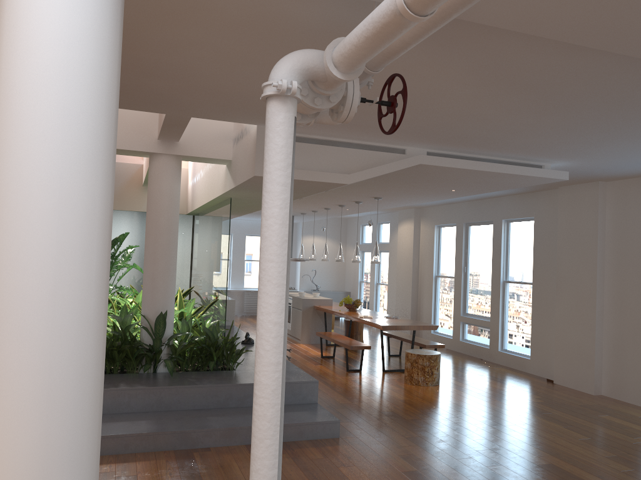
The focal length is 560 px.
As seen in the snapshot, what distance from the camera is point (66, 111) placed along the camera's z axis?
4.85 feet

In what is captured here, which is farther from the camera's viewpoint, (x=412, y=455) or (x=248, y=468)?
(x=412, y=455)

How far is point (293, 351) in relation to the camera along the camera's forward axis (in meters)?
9.32

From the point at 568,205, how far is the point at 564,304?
1349 mm

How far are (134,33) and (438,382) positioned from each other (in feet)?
18.9

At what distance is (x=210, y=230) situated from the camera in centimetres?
806

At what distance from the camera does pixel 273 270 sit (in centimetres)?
184

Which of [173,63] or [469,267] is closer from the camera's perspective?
[173,63]

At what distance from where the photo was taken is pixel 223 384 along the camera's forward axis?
516 centimetres

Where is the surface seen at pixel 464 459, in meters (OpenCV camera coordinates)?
(1.16, 1.77, 4.48)

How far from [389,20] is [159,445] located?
3.93 meters

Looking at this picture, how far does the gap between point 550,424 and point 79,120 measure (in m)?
5.49

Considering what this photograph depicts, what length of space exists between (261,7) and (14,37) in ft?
4.26

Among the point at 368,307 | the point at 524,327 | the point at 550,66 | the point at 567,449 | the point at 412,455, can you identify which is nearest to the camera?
the point at 550,66

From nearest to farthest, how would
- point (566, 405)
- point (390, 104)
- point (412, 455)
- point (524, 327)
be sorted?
point (390, 104)
point (412, 455)
point (566, 405)
point (524, 327)

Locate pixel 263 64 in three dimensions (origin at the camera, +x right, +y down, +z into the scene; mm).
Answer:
(-334, -1037, 3268)

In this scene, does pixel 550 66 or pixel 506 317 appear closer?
pixel 550 66

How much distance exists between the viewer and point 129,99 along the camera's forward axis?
13.6 ft

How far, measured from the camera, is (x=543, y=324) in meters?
8.02

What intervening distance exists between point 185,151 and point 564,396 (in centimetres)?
536

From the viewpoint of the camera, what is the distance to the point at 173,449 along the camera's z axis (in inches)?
174

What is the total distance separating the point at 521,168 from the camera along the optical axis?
5.73 meters

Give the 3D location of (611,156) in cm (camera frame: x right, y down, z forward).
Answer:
(289, -83, 551)
